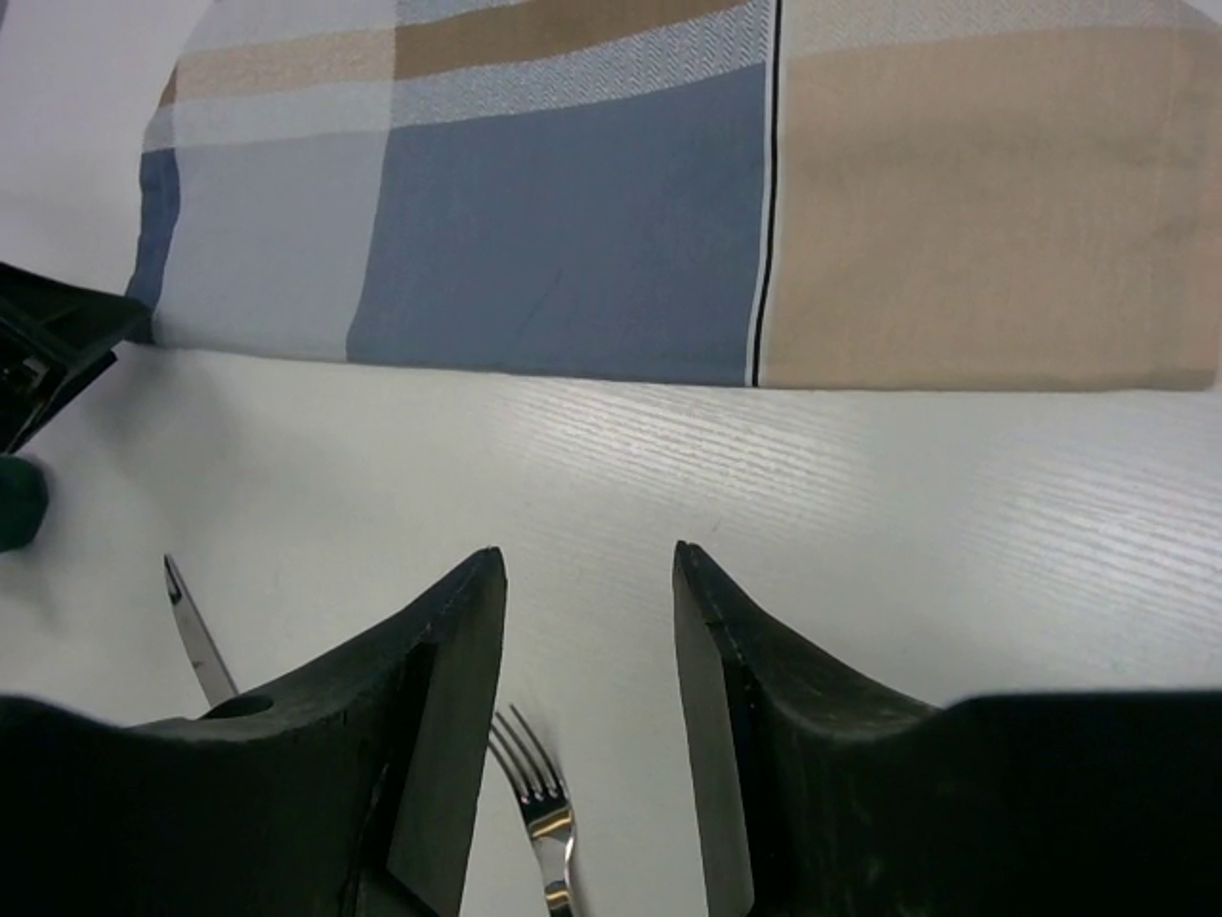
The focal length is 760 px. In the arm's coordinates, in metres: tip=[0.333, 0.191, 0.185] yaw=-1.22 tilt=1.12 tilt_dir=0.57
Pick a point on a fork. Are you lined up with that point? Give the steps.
Fork: pixel (524, 759)
Going straight down, the gripper lands at: (770, 585)
Error right in the picture ≈ -0.110 m
Error up in the picture ≈ -0.070 m
Picture right, in the arm's axes = (cos(yaw), sin(yaw)) = (cos(-1.22), sin(-1.22)) = (0.344, -0.939)
Picture up, in the arm's axes = (-sin(yaw), cos(yaw)) = (0.939, 0.344)
Move = error right * picture right + error up * picture up = -0.110 * (0.344, -0.939) + (-0.070) * (0.939, 0.344) = (-0.104, 0.079) m
Goal = tip + move = (0.333, 0.191) + (-0.104, 0.079) = (0.229, 0.270) m
Length of the move = sqrt((-0.104)^2 + 0.079^2) = 0.131 m
Lined up (within 0.02 m)? 0.131 >= 0.02, so no
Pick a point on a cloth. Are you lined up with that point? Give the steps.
Cloth: pixel (711, 191)
Going straight down, the gripper lands at: (770, 585)
Error right in the picture ≈ -0.013 m
Error up in the picture ≈ 0.160 m
Picture right, in the arm's axes = (cos(yaw), sin(yaw)) = (cos(-1.22), sin(-1.22)) = (0.344, -0.939)
Picture up, in the arm's axes = (-sin(yaw), cos(yaw)) = (0.939, 0.344)
Move = error right * picture right + error up * picture up = -0.013 * (0.344, -0.939) + 0.160 * (0.939, 0.344) = (0.146, 0.067) m
Goal = tip + move = (0.333, 0.191) + (0.146, 0.067) = (0.479, 0.258) m
Length of the move = sqrt(0.146^2 + 0.067^2) = 0.161 m
Lined up (within 0.02 m)? 0.161 >= 0.02, so no
